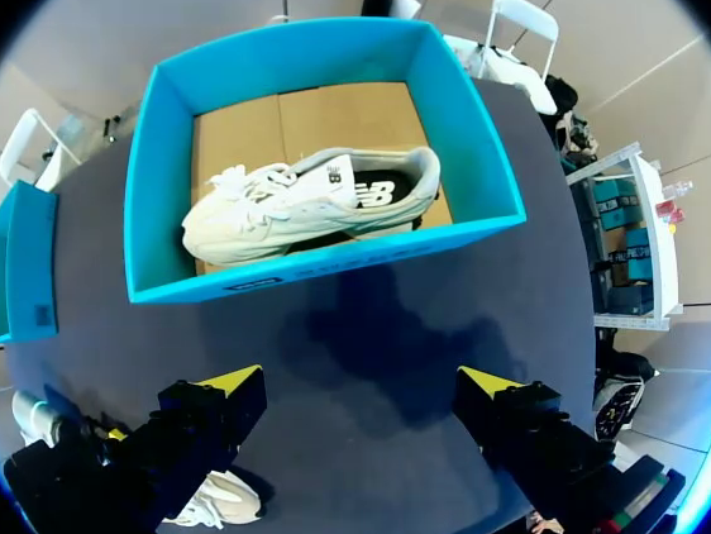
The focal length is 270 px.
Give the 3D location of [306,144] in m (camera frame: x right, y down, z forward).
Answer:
(-0.068, -0.170, 0.339)

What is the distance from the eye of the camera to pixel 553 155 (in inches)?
15.82

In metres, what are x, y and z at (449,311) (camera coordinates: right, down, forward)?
(0.127, 0.060, 0.341)

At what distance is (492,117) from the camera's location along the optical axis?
1.288 ft

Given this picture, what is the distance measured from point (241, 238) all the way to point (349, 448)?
304 mm

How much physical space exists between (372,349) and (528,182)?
38.5 cm

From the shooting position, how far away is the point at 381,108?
1.173ft

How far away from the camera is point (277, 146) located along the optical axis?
1.097 ft

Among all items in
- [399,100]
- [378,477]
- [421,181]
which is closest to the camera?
[421,181]

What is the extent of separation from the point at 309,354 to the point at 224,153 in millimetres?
302

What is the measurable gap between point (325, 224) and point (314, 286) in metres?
0.110

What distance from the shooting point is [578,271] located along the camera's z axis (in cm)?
37.8

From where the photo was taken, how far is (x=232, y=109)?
331 millimetres

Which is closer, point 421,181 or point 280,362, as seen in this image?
point 421,181

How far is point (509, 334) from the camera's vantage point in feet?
1.139

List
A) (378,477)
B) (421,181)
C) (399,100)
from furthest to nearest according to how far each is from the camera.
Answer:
(399,100)
(378,477)
(421,181)

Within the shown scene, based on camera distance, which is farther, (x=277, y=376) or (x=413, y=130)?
(x=413, y=130)

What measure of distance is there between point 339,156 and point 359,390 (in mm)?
275

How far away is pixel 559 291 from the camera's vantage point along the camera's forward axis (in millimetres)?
367

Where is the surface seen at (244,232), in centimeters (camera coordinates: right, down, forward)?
(-10.8, -3.4, 24.2)

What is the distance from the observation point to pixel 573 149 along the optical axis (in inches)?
42.42

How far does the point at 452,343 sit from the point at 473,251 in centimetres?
13.4

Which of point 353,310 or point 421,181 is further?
point 353,310
